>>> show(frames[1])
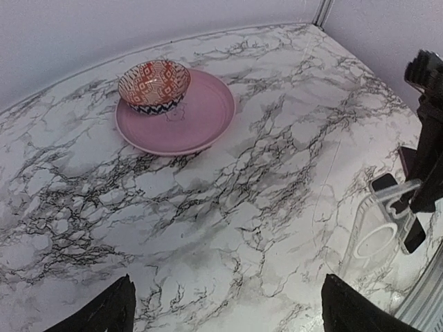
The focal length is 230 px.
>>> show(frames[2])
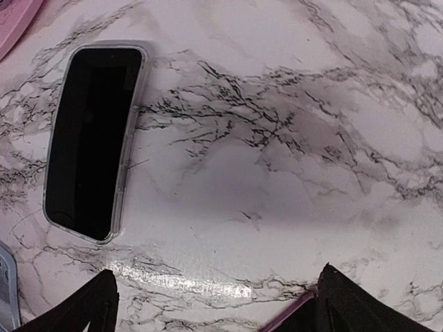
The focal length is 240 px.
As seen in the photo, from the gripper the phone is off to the left.
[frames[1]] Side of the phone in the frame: right.
